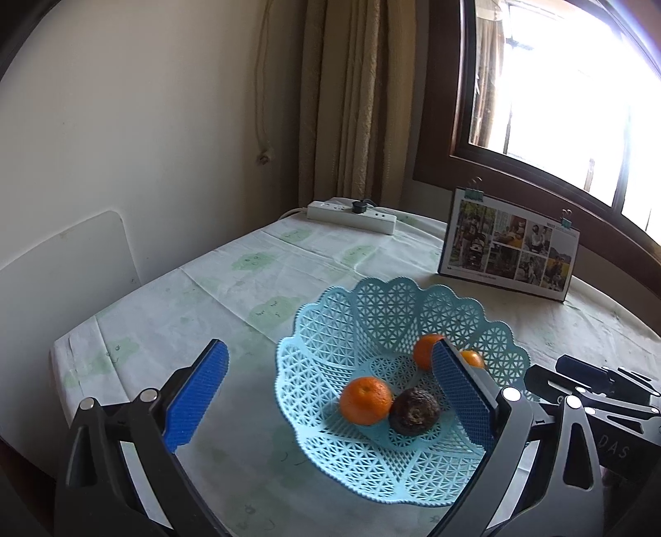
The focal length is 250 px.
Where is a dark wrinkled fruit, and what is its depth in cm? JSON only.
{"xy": [414, 414], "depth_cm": 15.9}
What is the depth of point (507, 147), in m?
0.713
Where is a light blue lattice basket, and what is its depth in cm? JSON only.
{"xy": [363, 331], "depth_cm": 24.7}
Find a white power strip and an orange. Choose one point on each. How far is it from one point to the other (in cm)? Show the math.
White power strip: at (372, 220), depth ≈ 49.6 cm
Orange: at (366, 400), depth ≈ 16.3 cm
Difference across the image ≈ 20.2 cm
Depth difference = 49.6 − 16.3 = 33.3 cm
Distance = √(difference across the image² + depth difference²) = √(20.2² + 33.3²) = 38.9 cm
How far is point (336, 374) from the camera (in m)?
0.212
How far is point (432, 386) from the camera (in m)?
0.205
